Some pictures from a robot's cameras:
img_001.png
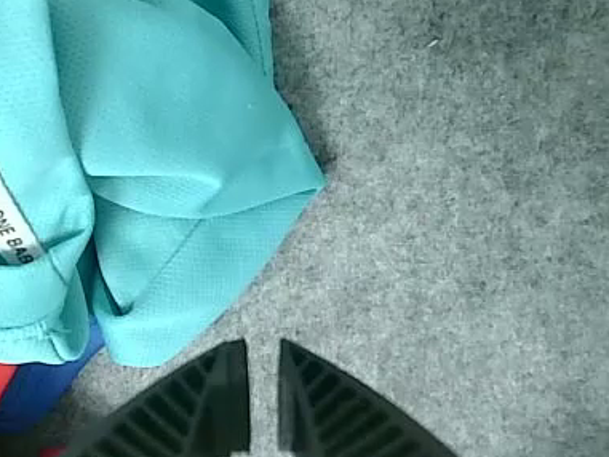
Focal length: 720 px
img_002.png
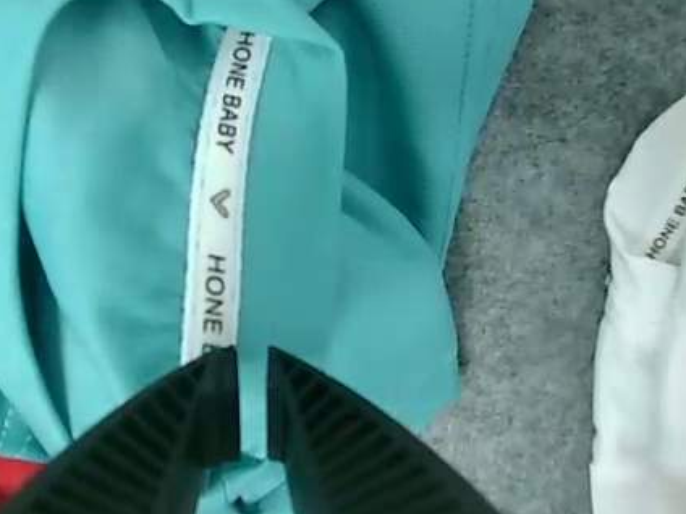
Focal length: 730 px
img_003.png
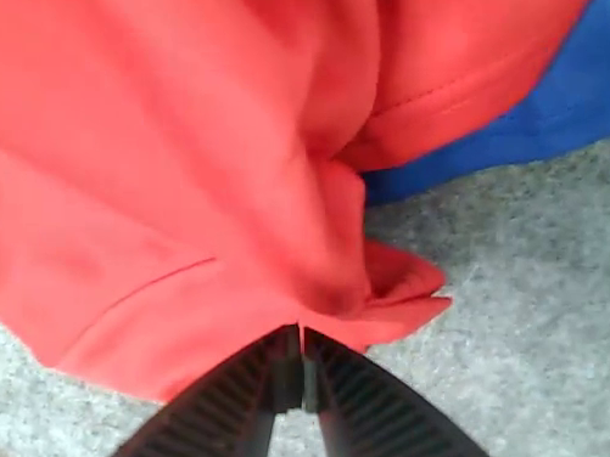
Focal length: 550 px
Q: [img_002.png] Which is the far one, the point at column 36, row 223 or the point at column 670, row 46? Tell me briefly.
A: the point at column 670, row 46
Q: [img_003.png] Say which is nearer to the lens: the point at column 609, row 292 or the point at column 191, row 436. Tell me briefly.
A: The point at column 191, row 436.
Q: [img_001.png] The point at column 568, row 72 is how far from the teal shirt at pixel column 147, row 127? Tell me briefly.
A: 0.133 metres
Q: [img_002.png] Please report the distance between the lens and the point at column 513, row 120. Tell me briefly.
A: 0.220 metres, roughly.
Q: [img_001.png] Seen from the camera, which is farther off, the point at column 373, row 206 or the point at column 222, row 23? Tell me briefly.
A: The point at column 373, row 206 is further.
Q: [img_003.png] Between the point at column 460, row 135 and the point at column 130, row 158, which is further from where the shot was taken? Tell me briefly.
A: The farther one is the point at column 460, row 135.
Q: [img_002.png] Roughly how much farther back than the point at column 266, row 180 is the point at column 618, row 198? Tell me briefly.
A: It's 0.082 metres farther away.
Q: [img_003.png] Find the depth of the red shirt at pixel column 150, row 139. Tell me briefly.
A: I'd estimate 0.088 metres.
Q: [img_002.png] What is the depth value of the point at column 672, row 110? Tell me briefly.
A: It's 0.215 metres away.
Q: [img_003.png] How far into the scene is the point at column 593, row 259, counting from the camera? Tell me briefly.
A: Depth: 0.163 metres.
